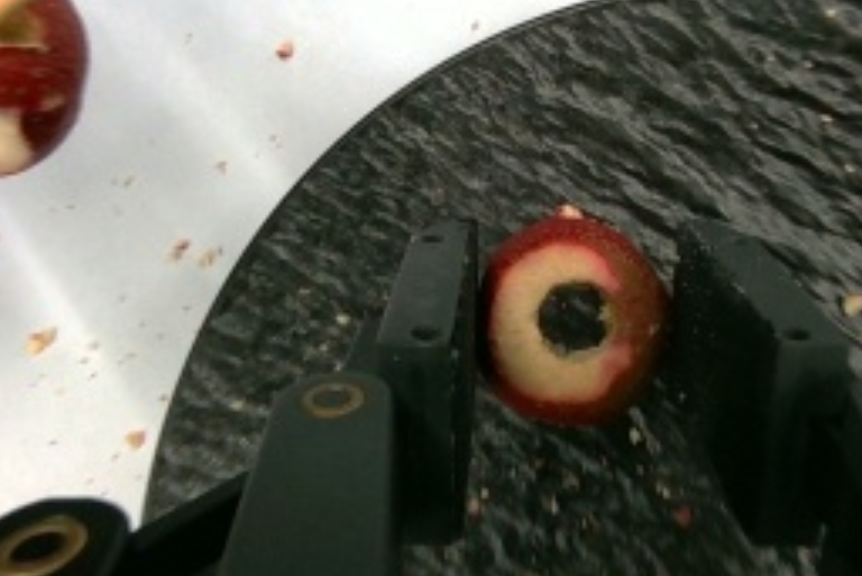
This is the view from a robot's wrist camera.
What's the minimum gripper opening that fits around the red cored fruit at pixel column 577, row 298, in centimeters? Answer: Roughly 2.4 cm
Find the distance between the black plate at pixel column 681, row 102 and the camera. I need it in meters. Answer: Roughly 0.135 m
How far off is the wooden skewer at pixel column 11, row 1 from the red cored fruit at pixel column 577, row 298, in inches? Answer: Roughly 3.0 in
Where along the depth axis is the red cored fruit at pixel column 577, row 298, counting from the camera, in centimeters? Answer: Roughly 9.6 cm
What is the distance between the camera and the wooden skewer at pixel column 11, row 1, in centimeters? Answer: Roughly 8.5 cm
